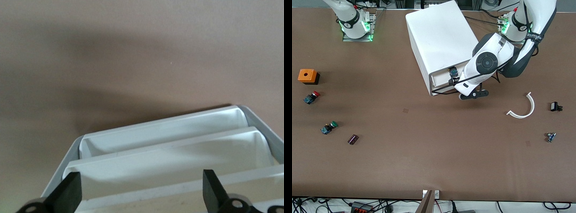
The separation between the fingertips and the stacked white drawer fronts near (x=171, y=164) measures 11.1 centimetres.
